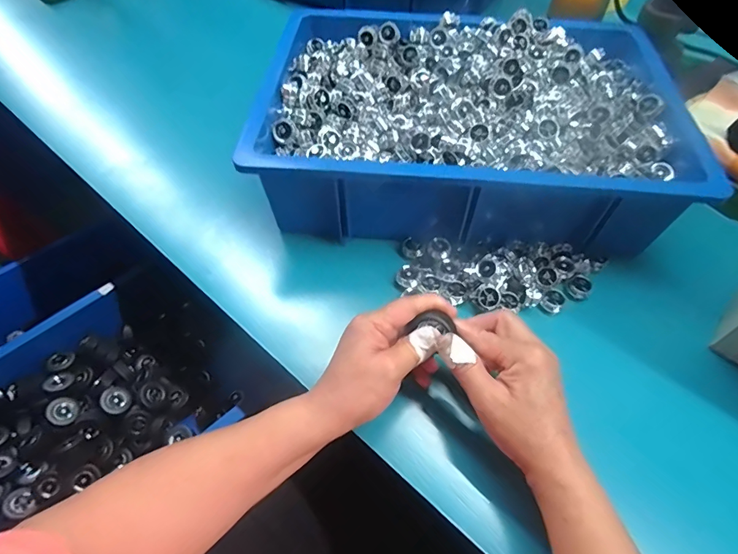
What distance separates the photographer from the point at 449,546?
46.9 centimetres

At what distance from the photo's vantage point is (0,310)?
1103 mm

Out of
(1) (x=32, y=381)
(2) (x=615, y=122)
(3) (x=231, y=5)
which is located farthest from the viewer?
(3) (x=231, y=5)

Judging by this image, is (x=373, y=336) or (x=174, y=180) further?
(x=174, y=180)

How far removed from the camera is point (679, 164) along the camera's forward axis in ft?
1.458

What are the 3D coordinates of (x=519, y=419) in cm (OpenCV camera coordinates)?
(10.3, 9.7, 28.4)

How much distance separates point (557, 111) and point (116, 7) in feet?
2.983

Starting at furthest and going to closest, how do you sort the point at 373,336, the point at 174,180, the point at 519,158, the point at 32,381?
the point at 174,180
the point at 32,381
the point at 519,158
the point at 373,336

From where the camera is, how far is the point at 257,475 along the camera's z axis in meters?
0.302

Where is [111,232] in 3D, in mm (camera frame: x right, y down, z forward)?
(-679, -117, 1141)

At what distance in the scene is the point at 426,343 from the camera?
12.93 inches

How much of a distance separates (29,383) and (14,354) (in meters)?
0.046

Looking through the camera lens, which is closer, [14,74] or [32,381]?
[32,381]

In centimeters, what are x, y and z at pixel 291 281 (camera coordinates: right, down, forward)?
(-9.9, 0.6, 55.0)

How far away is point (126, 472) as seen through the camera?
0.993ft

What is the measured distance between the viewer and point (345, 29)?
0.580m

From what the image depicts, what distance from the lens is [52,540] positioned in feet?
0.867

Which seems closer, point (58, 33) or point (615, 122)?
point (615, 122)

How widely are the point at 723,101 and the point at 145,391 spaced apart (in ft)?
2.768

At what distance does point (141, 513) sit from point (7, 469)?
0.410 metres

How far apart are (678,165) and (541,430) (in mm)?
351

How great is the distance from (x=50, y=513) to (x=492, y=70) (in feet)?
1.890

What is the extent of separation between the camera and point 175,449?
312 millimetres
